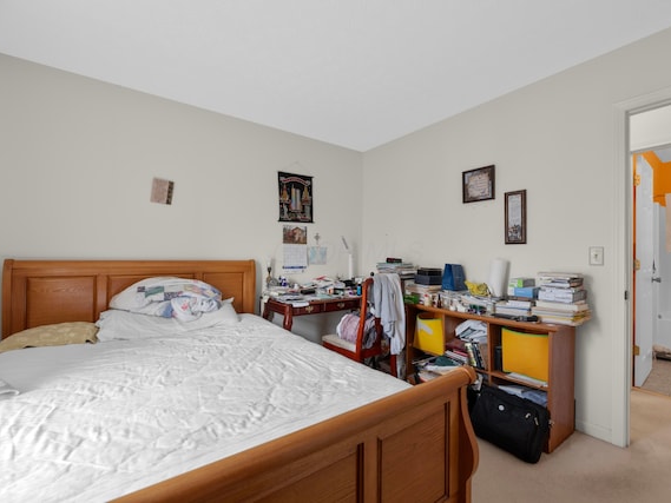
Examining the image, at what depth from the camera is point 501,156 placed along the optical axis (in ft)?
8.39

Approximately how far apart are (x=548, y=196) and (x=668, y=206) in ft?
9.44

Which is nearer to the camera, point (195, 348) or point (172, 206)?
point (195, 348)

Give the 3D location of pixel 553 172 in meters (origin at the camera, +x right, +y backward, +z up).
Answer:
(1.55, -2.25, 0.56)

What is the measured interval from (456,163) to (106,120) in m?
2.86

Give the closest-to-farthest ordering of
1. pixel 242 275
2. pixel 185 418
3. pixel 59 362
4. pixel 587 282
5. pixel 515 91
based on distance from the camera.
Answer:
pixel 185 418, pixel 59 362, pixel 587 282, pixel 515 91, pixel 242 275

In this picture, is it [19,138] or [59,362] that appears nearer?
[59,362]

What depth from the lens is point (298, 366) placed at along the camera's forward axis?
1582 mm

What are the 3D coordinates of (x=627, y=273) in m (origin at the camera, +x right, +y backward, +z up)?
(1.81, -1.94, -0.14)

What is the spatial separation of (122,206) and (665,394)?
15.2ft

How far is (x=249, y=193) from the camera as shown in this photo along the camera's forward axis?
3176 millimetres

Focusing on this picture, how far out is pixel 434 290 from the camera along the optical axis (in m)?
2.73

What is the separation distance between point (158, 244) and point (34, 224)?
2.45ft

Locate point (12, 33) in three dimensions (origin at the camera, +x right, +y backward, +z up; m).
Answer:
(-1.92, -2.02, 1.30)

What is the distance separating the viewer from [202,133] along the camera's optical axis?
9.59ft

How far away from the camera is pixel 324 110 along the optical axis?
9.52 ft

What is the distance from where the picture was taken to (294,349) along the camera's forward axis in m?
1.86

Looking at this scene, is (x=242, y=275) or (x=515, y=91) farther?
(x=242, y=275)

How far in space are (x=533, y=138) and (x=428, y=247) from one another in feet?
4.14

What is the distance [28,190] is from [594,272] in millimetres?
3814

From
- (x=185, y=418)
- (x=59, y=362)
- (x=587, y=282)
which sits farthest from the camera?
(x=587, y=282)

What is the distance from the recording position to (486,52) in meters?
2.02

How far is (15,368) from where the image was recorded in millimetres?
1540
